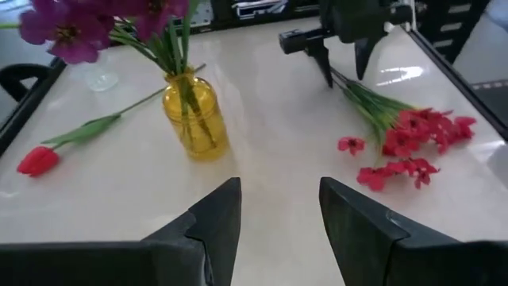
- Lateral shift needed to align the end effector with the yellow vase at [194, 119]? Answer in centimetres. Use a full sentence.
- For the fingers to line up with the yellow vase at [194, 119], the hand should shift 8.3 cm to the left.
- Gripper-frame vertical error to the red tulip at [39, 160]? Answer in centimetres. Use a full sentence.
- In the tool frame, the vertical correction needed to align with the red tulip at [39, 160] is 8.8 cm down.
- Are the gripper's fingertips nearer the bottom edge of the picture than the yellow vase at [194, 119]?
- Yes.
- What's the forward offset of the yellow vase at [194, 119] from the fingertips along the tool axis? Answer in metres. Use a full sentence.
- The remaining forward travel before the fingers are even with the yellow vase at [194, 119] is 0.198 m.
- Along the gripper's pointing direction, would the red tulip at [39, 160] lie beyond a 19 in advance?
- No.
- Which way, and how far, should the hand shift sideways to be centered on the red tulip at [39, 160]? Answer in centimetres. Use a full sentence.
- The left-right offset of the red tulip at [39, 160] with respect to the end effector is 32.1 cm to the left.
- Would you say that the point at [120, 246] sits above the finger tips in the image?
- No.
